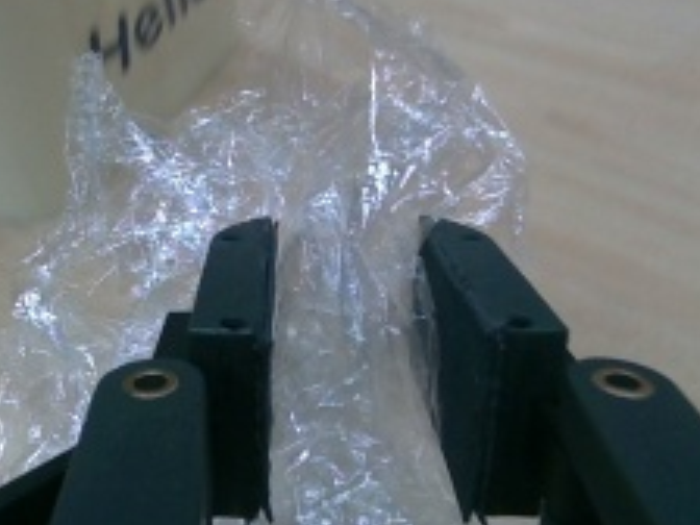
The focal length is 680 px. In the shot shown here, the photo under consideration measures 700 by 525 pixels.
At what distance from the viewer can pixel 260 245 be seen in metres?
0.095

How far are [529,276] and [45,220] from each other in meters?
0.162

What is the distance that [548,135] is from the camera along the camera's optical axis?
26.0 cm

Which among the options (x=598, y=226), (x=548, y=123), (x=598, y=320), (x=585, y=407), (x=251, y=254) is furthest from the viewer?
(x=548, y=123)

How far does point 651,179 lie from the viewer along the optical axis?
0.248 meters

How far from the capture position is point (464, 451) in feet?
0.276

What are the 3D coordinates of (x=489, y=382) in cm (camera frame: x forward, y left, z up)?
(7.7, -1.5, -1.3)

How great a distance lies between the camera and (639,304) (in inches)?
8.47

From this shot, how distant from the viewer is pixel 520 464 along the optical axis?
8.0cm

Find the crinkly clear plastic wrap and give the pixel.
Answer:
[314, 217]

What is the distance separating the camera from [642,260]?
0.741ft

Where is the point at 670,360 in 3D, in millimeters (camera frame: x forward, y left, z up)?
(204, -91, -28)

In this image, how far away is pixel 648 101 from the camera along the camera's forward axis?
27.5 cm

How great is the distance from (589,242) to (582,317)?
0.031m

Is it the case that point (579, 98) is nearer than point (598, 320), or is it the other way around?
point (598, 320)

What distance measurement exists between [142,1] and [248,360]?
6.90 inches

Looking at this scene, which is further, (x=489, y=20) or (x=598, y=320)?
(x=489, y=20)
